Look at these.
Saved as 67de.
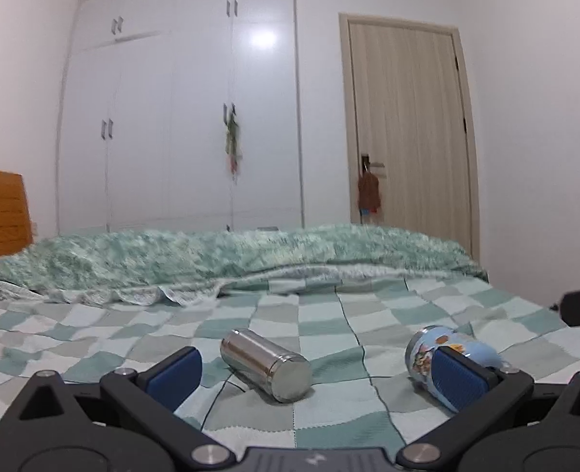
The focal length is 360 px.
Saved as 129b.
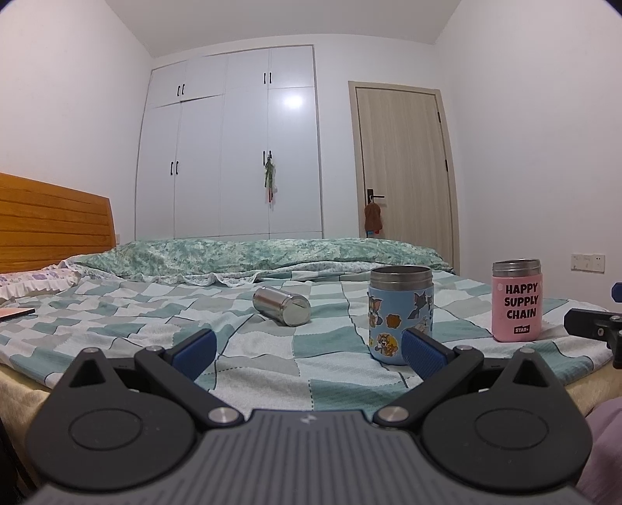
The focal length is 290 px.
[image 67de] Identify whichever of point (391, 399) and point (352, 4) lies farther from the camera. point (352, 4)
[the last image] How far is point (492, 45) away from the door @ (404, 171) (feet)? 4.6
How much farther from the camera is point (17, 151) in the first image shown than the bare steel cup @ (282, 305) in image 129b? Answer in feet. 3.9
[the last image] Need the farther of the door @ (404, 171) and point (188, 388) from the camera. door @ (404, 171)
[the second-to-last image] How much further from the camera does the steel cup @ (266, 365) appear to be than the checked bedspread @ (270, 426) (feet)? 0.3
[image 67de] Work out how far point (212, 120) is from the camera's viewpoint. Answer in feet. 7.3
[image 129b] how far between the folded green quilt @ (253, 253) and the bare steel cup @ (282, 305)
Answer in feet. 2.4
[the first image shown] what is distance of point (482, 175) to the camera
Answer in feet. 7.5
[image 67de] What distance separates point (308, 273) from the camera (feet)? 3.3
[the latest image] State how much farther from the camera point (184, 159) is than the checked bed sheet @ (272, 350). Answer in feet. 6.5
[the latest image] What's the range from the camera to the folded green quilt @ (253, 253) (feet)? 4.1
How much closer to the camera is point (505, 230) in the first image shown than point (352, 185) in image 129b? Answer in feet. 1.1
